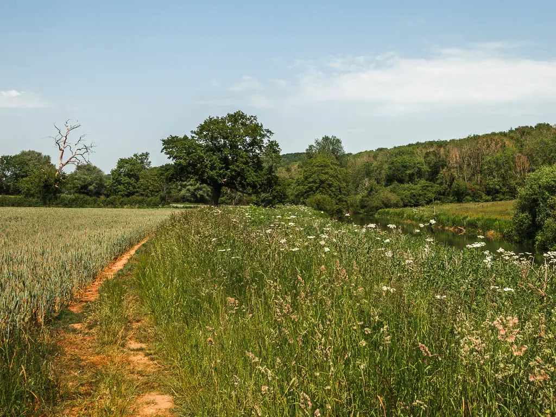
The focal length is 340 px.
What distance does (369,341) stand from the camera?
10.3 feet

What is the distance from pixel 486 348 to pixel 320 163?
65.8 m

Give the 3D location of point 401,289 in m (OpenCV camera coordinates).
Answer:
(1.26, 0.83, 3.50)

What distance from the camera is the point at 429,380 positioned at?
2439 millimetres

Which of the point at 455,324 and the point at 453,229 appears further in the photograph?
the point at 453,229

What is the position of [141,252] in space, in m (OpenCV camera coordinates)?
(-5.02, 1.63, 12.69)

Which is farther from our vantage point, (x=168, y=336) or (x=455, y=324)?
(x=168, y=336)

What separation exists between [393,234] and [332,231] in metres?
1.44

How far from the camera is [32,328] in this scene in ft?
14.9

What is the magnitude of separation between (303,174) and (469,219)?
3546 centimetres

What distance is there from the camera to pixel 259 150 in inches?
1702

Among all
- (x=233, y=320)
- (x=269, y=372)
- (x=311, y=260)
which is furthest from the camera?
(x=311, y=260)

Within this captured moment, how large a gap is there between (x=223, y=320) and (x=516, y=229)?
3200 cm

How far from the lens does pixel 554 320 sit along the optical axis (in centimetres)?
313

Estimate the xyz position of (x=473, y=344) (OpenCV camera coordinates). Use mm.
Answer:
(1153, 803, 2031)

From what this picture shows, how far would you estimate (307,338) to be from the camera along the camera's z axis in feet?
11.5

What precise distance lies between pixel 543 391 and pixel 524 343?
1011mm

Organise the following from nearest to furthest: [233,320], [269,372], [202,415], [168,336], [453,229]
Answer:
[269,372]
[202,415]
[233,320]
[168,336]
[453,229]

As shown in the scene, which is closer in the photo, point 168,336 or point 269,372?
point 269,372

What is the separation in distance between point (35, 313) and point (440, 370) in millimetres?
5946

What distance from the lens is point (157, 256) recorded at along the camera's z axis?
9273 mm

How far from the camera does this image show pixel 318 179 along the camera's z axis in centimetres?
6538

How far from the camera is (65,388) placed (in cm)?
380
